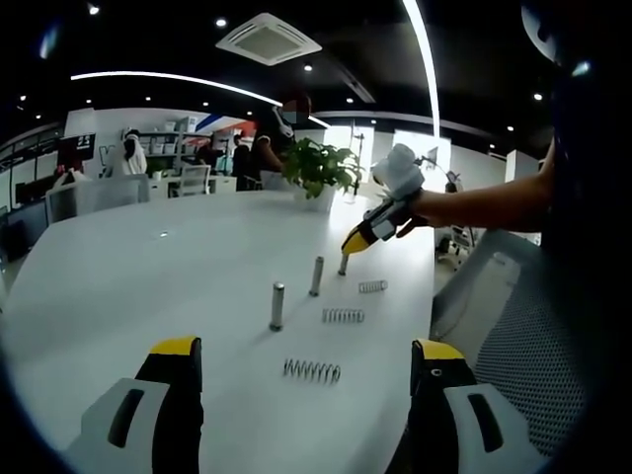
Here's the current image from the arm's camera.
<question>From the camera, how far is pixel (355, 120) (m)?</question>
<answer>I'd say 5.416m.</answer>
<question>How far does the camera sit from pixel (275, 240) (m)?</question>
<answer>That's 0.512m.</answer>
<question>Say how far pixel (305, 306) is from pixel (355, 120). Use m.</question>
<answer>Just about 6.520m.</answer>
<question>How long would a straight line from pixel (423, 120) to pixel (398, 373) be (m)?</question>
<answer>It comes to 5.744m.</answer>
